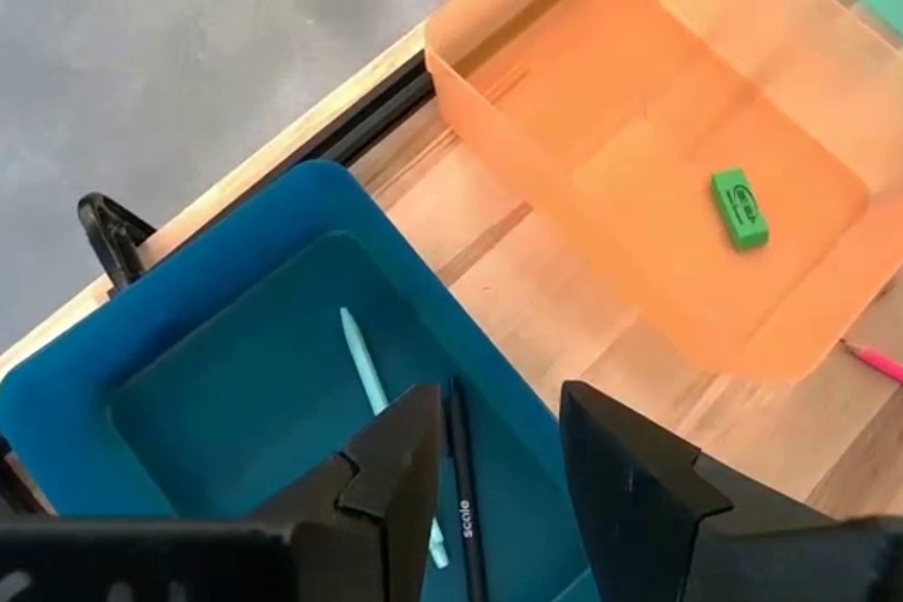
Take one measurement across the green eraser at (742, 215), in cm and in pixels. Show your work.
Physical size ≈ 5.0 cm
Edges: (724, 171), (755, 247)
Size in the image = sqrt((755 - 724)^2 + (247 - 171)^2) = 82 px
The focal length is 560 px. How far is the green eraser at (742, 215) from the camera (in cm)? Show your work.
Depth = focal length * physical size / size in the image = 560 * 5.0 / 82 = 34.1 cm
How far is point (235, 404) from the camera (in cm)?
30.3
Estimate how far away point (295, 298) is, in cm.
31.6
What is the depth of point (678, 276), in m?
0.329
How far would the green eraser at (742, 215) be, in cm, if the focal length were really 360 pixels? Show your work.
Depth = focal length * physical size / size in the image = 360 * 5.0 / 82 = 22.0 cm
